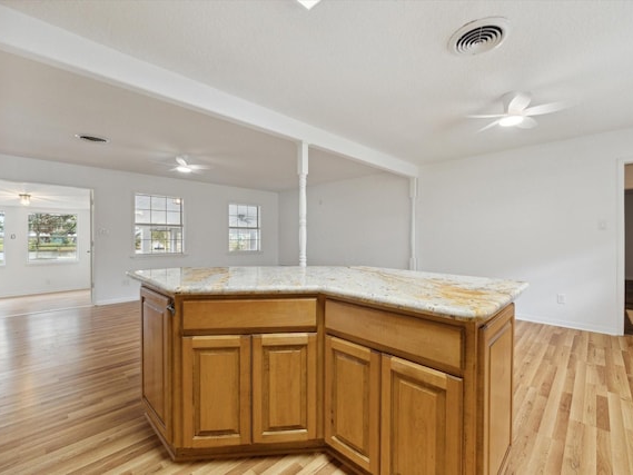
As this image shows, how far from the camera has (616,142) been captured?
3.59m

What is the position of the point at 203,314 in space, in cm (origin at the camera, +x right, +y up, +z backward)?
(-56, -38, -153)

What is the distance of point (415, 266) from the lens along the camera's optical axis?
5393 millimetres

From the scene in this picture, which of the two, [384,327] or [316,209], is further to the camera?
[316,209]

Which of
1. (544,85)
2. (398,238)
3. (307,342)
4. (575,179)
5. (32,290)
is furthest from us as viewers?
(32,290)

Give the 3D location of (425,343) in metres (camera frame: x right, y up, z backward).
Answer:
(0.42, -0.40, -1.14)

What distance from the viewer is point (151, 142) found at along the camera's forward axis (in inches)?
162

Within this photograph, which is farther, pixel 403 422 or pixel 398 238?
pixel 398 238

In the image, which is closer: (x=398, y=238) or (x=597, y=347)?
(x=597, y=347)

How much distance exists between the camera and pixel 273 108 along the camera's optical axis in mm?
3120

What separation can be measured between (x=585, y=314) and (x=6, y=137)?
7.72 metres

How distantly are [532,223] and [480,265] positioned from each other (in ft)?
3.09

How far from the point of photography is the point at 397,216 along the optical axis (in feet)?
19.1

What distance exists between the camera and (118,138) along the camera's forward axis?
3935 mm

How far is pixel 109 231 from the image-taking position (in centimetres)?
573

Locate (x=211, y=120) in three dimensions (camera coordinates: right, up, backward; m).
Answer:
(-1.15, 1.29, -3.38)

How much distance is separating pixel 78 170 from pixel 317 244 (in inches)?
189

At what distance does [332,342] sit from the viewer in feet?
4.95

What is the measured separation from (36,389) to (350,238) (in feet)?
17.4

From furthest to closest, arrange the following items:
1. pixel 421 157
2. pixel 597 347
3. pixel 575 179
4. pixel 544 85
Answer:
pixel 421 157
pixel 575 179
pixel 597 347
pixel 544 85

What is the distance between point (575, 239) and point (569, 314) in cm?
99

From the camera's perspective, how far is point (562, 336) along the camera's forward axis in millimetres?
3544

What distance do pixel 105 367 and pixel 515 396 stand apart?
346 cm
